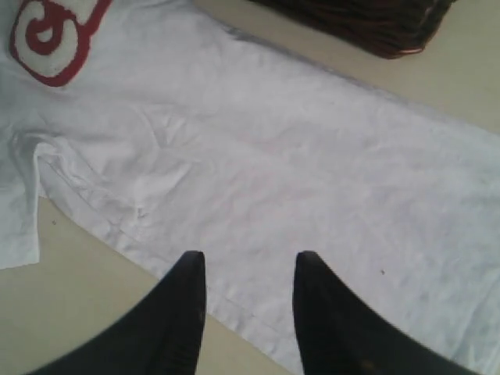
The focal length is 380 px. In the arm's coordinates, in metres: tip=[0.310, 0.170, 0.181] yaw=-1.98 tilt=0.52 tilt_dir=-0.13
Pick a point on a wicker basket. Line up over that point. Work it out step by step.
Wicker basket: pixel (393, 29)
Where the gripper would land: (283, 245)
Error right in the picture ≈ 0.088 m
Error up in the picture ≈ 0.174 m
Picture right, in the arm's axes = (cos(yaw), sin(yaw)) = (cos(-1.98), sin(-1.98)) = (-0.398, -0.917)
Picture up, in the arm's axes = (-sin(yaw), cos(yaw)) = (0.917, -0.398)
Move = error right × picture right + error up × picture up = 0.088 × (-0.398, -0.917) + 0.174 × (0.917, -0.398) = (0.125, -0.150) m
New position = tip + move = (0.310, 0.170) + (0.125, -0.150) = (0.435, 0.020) m
Distance to move = √(0.125² + (-0.150)²) = 0.195 m
Lined up already (within 0.02 m)? 0.195 ≥ 0.02, so no
